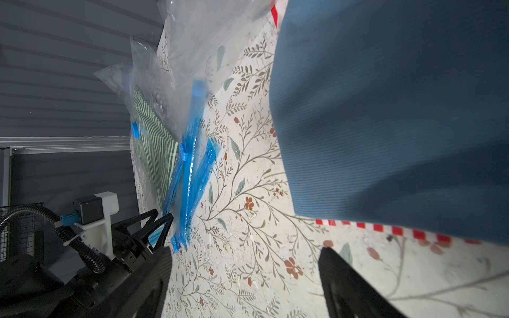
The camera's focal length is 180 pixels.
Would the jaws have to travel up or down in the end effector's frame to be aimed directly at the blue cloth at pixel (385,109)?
up
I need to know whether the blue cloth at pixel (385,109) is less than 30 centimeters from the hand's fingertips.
yes
